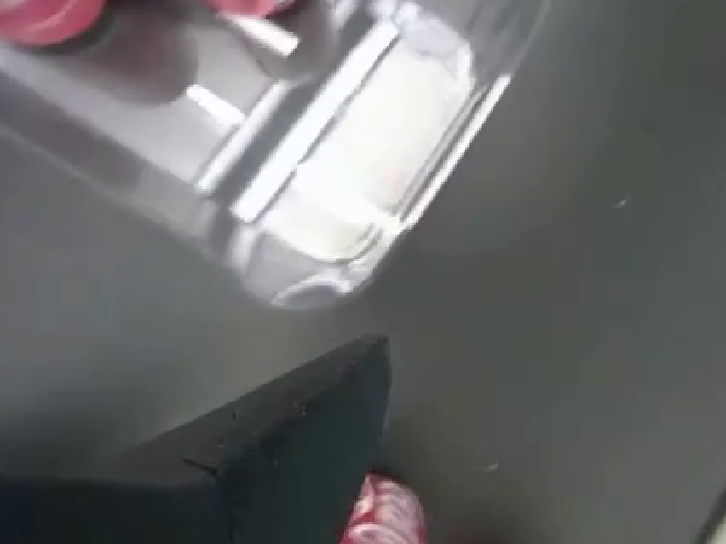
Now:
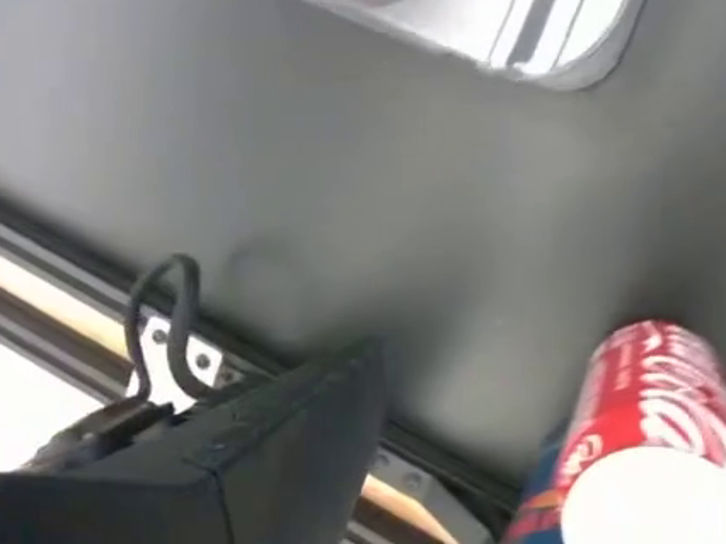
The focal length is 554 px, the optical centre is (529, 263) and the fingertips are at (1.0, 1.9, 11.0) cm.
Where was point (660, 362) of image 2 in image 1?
[368, 531]
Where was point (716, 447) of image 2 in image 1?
out of view
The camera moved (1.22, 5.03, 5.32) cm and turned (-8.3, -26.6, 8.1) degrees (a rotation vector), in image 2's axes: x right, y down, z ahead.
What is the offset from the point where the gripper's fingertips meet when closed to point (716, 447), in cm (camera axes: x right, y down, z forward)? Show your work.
In image 1: out of view, so can't triangulate
Depth by eye ≈ 15.6 cm
Right of the camera = (x - centre x) × depth / focal length = (716 - 529) × 15.6 / 554 = 5.3 cm
Down from the camera = (y - centre y) × depth / focal length = (447 - 263) × 15.6 / 554 = 5.2 cm
Offset = (right, down, depth) - fingertips = (5.3, 5.2, 15.6) - (1.0, 1.9, 11.0) = (4.3, 3.3, 4.6) cm
Is that point where the fingertips would close? no
